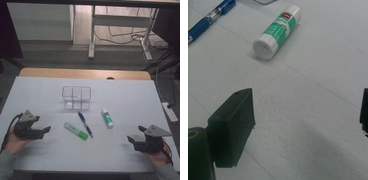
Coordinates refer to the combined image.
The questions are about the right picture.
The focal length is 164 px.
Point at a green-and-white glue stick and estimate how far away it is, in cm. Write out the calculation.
Position in the image: (277, 31)
Edge pixels: (270, 25), (286, 39)
Span in pixels = √((286 - 270)² + (39 - 25)²) = 21 px
True span ≈ 2.4 cm
Distance from the camera = focal length · true span / span in pixels = 164 · 2.4 / 21 = 18.7 cm
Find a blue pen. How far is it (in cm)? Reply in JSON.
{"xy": [208, 21], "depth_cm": 22.2}
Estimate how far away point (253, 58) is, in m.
0.190
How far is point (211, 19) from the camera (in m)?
0.228
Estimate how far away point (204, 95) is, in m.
0.154
